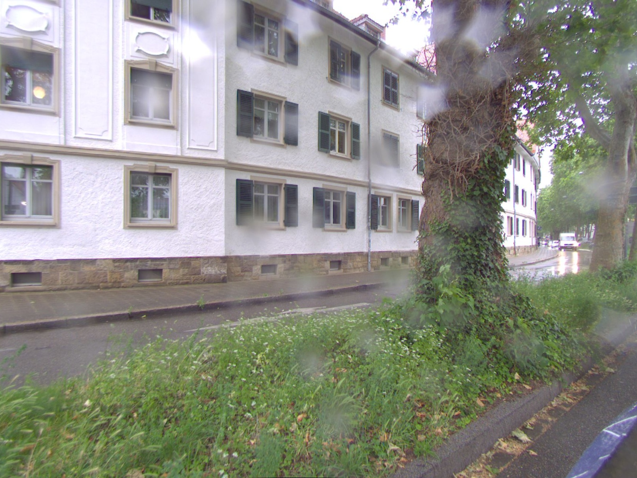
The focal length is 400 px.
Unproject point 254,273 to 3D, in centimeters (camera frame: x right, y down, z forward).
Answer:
(-223, 115, 1358)

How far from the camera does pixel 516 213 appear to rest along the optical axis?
36142 mm

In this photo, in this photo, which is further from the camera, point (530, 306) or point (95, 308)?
point (95, 308)

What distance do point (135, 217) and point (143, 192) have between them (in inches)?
35.3

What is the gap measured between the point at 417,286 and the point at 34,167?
10873 mm

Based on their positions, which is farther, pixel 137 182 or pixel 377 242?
pixel 377 242

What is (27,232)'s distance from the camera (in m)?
10.2

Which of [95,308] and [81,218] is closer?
[95,308]

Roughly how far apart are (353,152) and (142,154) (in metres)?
8.76

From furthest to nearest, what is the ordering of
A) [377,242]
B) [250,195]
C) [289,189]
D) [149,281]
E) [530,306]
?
1. [377,242]
2. [289,189]
3. [250,195]
4. [149,281]
5. [530,306]

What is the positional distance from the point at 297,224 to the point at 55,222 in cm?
773

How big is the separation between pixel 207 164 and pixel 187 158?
64 centimetres

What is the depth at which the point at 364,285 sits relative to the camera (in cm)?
1301

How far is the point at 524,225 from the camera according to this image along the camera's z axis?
3955cm

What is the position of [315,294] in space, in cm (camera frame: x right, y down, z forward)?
(-10, 155, 1145)

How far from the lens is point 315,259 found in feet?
50.5

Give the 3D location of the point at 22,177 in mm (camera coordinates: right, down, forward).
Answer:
(-8287, -1657, 10633)

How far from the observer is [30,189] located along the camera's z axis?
10421 mm

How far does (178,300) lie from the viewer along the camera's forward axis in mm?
9279

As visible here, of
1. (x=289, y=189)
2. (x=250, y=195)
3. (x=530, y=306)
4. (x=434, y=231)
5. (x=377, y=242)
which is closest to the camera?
(x=434, y=231)

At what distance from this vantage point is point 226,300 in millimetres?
9581

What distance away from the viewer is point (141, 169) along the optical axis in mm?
11520

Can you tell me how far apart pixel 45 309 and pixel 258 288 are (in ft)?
17.1
